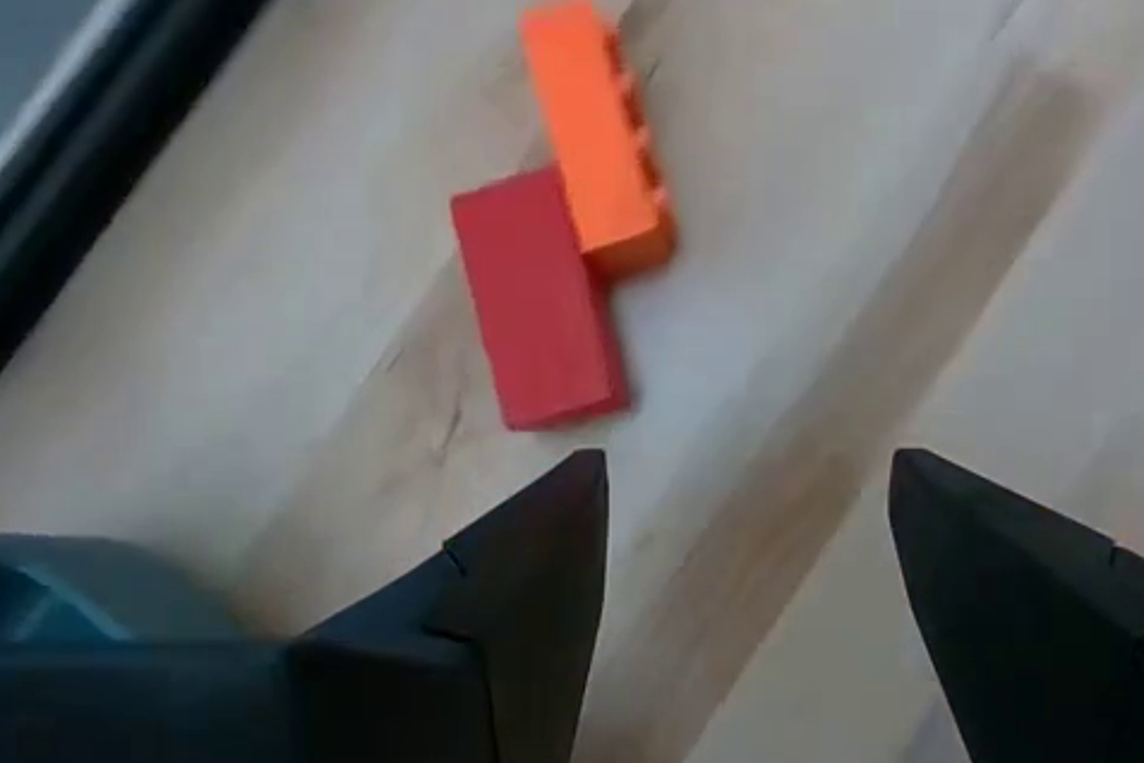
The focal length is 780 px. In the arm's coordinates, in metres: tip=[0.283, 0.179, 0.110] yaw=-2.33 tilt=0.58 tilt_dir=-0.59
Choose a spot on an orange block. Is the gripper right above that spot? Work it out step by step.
Orange block: pixel (600, 154)
Where the gripper would land: (757, 506)
Error right in the image: about -0.035 m
Error up in the image: about 0.084 m
Image right, in the arm's axes = (cos(yaw), sin(yaw)) = (cos(-2.33), sin(-2.33)) = (-0.688, -0.725)
Image up, in the arm's axes = (-sin(yaw), cos(yaw)) = (0.725, -0.688)
Move = error right * image right + error up * image up = -0.035 * (-0.688, -0.725) + 0.084 * (0.725, -0.688) = (0.085, -0.032) m
Goal = tip + move = (0.283, 0.179) + (0.085, -0.032) = (0.368, 0.147) m
Distance to move = sqrt(0.085^2 + (-0.032)^2) = 0.091 m
Lined up (within 0.02 m)? 0.091 >= 0.02, so no
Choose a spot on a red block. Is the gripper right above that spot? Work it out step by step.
Red block: pixel (531, 301)
Where the gripper would land: (757, 506)
Error right in the image: about -0.052 m
Error up in the image: about 0.048 m
Image right, in the arm's axes = (cos(yaw), sin(yaw)) = (cos(-2.33), sin(-2.33)) = (-0.688, -0.725)
Image up, in the arm's axes = (-sin(yaw), cos(yaw)) = (0.725, -0.688)
Move = error right * image right + error up * image up = -0.052 * (-0.688, -0.725) + 0.048 * (0.725, -0.688) = (0.071, 0.005) m
Goal = tip + move = (0.283, 0.179) + (0.071, 0.005) = (0.354, 0.184) m
Distance to move = sqrt(0.071^2 + 0.005^2) = 0.071 m
Lined up (within 0.02 m)? 0.071 >= 0.02, so no
